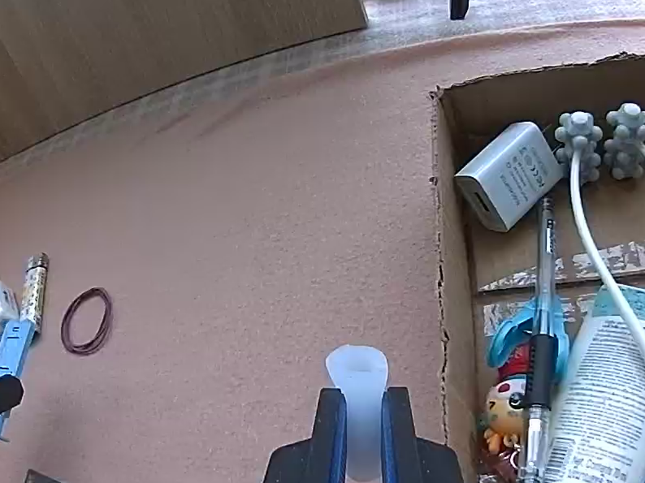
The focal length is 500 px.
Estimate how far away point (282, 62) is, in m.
0.415
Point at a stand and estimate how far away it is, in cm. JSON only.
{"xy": [6, 360], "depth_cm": 25.1}
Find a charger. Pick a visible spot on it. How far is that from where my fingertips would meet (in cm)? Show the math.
Where the fingertips would meet: pixel (366, 412), depth ≈ 12.9 cm
Charger: pixel (506, 186), depth ≈ 23.0 cm
Forward = object depth − fingertip depth = 23.0 − 12.9 = 10.1 cm
Right of the fingertips ≈ 6.8 cm
Down from the fingertips ≈ -7.8 cm
Distance = √(forward² + right² + down²) = √(10.1² + 6.8² + (-7.8)²) = 14.5 cm
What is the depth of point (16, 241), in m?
0.414
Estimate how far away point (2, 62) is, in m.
0.425
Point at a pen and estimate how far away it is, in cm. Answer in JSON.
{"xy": [538, 360], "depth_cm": 18.2}
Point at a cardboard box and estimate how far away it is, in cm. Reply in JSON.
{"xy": [587, 92], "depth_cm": 22.8}
